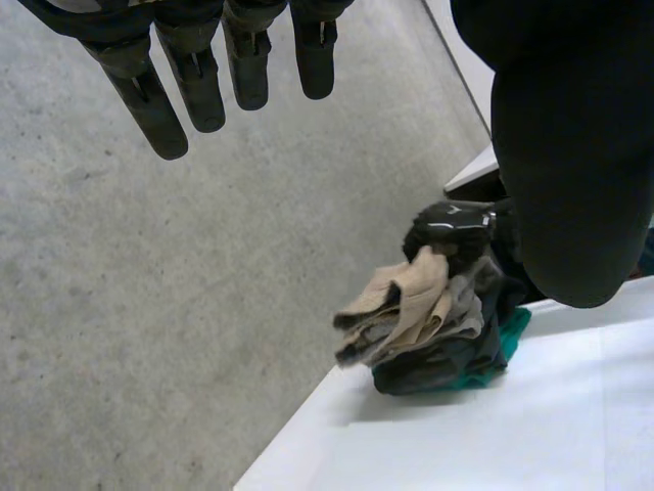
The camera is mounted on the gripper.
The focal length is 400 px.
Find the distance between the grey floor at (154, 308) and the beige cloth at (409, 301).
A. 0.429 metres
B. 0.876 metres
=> A.
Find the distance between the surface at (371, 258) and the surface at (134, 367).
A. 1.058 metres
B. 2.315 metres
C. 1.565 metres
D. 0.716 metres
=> D.
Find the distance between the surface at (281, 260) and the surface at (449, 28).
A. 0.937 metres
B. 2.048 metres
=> B.
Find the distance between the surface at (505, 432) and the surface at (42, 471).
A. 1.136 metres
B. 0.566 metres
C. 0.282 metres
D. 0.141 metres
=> B.
